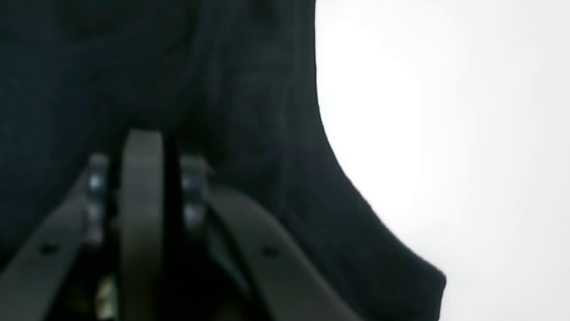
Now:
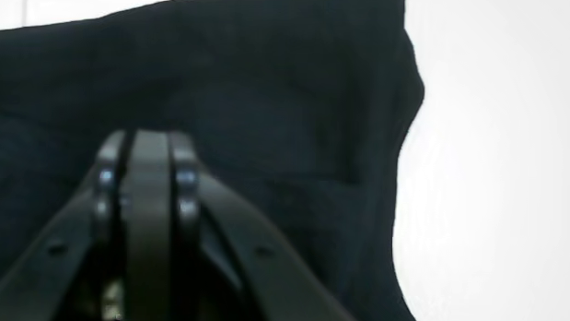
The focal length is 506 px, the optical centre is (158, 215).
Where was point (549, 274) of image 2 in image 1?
out of view
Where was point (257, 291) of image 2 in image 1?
on the gripper
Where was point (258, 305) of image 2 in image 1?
on the gripper
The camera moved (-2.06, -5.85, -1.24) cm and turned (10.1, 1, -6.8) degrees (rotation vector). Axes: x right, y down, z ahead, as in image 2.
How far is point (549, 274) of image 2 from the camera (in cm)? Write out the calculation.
In image 1: out of view, so can't triangulate
Estimated depth ≈ 19.9 cm
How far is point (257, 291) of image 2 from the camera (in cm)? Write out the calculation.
In image 1: it moves with the camera, so can't triangulate
Estimated depth ≈ 7.5 cm
